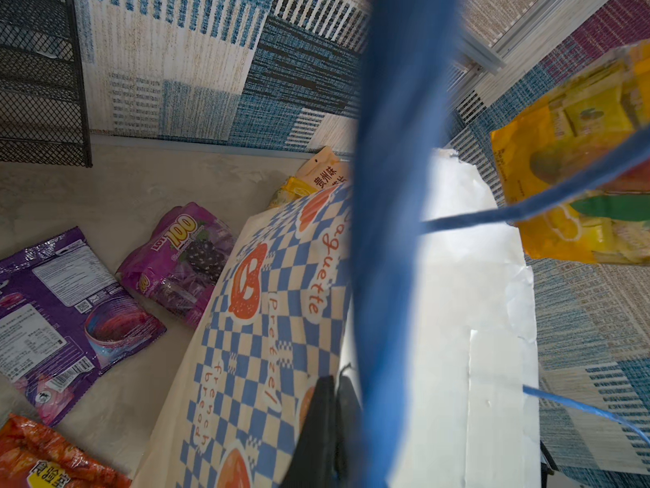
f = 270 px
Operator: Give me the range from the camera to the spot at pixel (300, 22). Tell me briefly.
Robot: Around 17.6 inches.
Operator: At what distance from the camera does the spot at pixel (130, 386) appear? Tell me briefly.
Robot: Close to 13.7 inches.
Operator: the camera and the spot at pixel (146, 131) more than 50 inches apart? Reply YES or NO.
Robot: NO.
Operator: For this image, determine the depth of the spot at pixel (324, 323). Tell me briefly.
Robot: 4.7 inches, roughly.
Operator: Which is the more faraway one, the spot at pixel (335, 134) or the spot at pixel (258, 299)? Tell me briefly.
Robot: It would be the spot at pixel (335, 134).
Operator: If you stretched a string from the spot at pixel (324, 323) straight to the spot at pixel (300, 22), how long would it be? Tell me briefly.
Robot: It's about 19.8 inches.
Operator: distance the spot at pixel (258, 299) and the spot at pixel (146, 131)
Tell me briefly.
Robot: roughly 19.8 inches
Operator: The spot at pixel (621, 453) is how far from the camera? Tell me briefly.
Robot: Somewhere near 23.3 inches.
